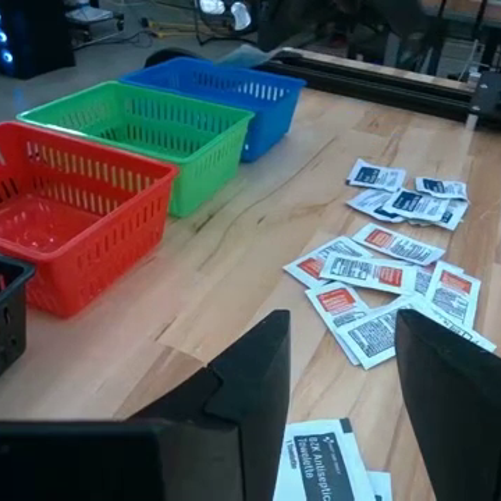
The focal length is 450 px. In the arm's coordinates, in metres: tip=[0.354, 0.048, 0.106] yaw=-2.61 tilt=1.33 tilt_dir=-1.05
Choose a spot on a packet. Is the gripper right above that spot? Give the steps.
Packet: at (329, 459)
Where the gripper would land: below the image
Error right in the image ≈ 0.006 m
Error up in the image ≈ 0.036 m
Image right, in the arm's axes = (cos(yaw), sin(yaw)) = (cos(-2.61), sin(-2.61)) = (-0.862, -0.507)
Image up, in the arm's axes = (-sin(yaw), cos(yaw)) = (0.507, -0.862)
Move = error right · image right + error up · image up = 0.006 · (-0.862, -0.507) + 0.036 · (0.507, -0.862) = (0.013, -0.034) m
New position = tip + move = (0.354, 0.048) + (0.013, -0.034) = (0.367, 0.014) m
Distance to move = √(0.013² + (-0.034)²) = 0.036 m
Lined up (within 0.02 m)? 0.036 ≥ 0.02, so no
